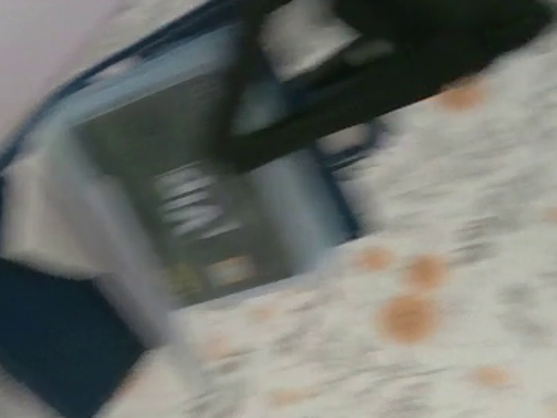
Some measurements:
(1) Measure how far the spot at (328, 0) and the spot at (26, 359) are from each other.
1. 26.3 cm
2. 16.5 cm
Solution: 2. 16.5 cm
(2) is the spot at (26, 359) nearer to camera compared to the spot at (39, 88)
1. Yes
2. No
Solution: 1. Yes
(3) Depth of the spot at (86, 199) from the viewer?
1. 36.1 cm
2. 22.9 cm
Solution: 2. 22.9 cm
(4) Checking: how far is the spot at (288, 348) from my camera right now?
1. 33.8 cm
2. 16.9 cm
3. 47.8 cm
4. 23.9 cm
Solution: 3. 47.8 cm
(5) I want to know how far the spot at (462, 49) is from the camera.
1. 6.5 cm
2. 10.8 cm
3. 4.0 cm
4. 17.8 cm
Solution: 4. 17.8 cm
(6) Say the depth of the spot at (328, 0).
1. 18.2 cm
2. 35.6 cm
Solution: 1. 18.2 cm
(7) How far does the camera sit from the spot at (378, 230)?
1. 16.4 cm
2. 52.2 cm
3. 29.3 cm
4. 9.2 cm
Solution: 2. 52.2 cm
